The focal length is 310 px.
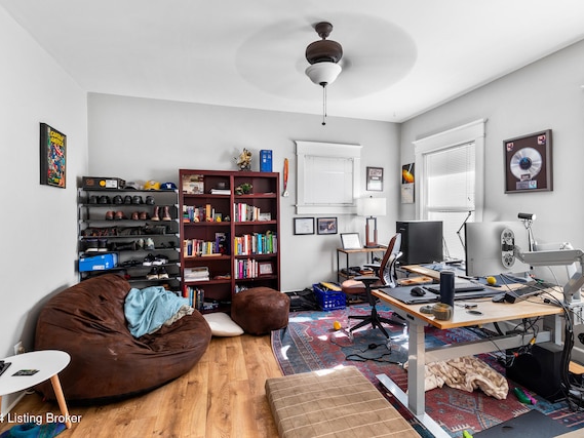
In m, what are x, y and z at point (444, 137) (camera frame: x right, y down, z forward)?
(2.01, -1.06, 4.00)

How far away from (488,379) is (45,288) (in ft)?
11.7

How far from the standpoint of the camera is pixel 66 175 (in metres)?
3.05

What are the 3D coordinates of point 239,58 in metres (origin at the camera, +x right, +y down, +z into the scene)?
(-0.49, -1.49, 2.86)

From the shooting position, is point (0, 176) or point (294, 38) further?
point (294, 38)

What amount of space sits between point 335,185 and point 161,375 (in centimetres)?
337

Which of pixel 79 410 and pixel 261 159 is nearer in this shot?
pixel 79 410

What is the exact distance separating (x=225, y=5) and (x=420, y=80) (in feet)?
7.24

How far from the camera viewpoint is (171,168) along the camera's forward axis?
13.1 ft

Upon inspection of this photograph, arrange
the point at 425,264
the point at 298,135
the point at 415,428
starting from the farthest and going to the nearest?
the point at 298,135
the point at 425,264
the point at 415,428

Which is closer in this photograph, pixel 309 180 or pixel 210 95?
pixel 210 95

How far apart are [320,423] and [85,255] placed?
9.88ft

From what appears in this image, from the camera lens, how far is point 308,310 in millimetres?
4076

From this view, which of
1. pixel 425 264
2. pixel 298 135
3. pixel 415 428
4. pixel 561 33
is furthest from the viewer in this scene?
pixel 298 135

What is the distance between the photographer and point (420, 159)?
4.51 metres

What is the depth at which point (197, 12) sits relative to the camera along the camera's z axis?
7.21 feet

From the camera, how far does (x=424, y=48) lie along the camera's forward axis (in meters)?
2.65

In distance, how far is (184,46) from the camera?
2649 mm

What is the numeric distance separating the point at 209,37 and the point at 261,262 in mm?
2723

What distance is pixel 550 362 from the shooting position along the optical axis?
83.0 inches

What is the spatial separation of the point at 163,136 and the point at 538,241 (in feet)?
14.2

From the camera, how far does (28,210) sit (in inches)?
92.0

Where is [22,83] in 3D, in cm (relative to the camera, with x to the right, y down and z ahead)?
(-200, -101, 229)
